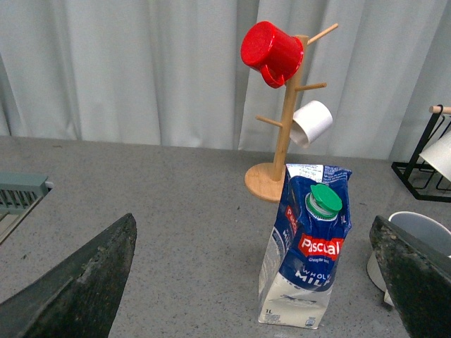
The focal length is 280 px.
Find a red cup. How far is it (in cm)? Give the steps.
Location: (271, 43)
Opposite edges: (249, 30), (295, 72)
Apparent span = √((295 - 249)² + (72 - 30)²) = 62 px
Actual span ≈ 9.3 cm
Distance = focal length × actual span / apparent span = 280 × 9.3 / 62 = 42.0 cm
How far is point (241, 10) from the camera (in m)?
0.551
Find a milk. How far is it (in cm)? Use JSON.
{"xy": [302, 246], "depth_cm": 25.1}
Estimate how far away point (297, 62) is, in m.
0.419
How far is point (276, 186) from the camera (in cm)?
57.1
